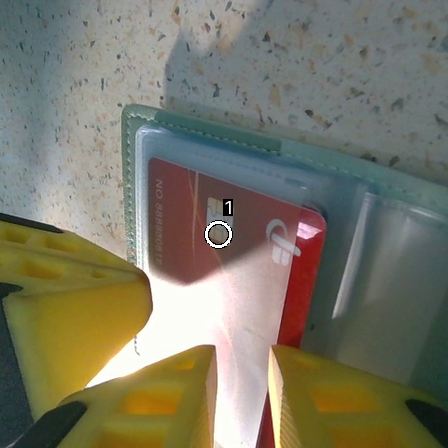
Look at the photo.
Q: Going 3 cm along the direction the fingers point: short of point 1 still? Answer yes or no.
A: no
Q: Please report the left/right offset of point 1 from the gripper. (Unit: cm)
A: left by 0.6 cm
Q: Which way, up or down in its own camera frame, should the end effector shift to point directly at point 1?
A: up
